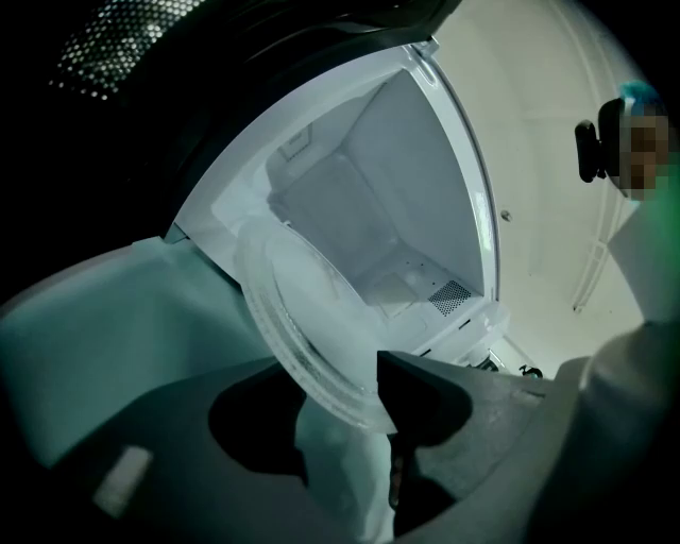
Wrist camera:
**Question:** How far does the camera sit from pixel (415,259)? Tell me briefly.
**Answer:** Pixel (415,259) is at a depth of 33.2 centimetres.

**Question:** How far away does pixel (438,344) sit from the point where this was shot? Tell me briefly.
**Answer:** From the viewpoint of this photo, pixel (438,344) is 21.1 centimetres away.

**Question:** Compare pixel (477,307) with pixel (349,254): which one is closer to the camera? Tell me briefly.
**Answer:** Of pixel (349,254) and pixel (477,307), the one nearer the lens is pixel (477,307).

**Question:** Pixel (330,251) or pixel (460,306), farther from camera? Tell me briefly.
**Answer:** Comparing pixel (330,251) with pixel (460,306), the object at greater depth is pixel (330,251).

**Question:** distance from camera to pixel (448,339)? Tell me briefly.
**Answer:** Pixel (448,339) appears at a camera distance of 21.2 centimetres.

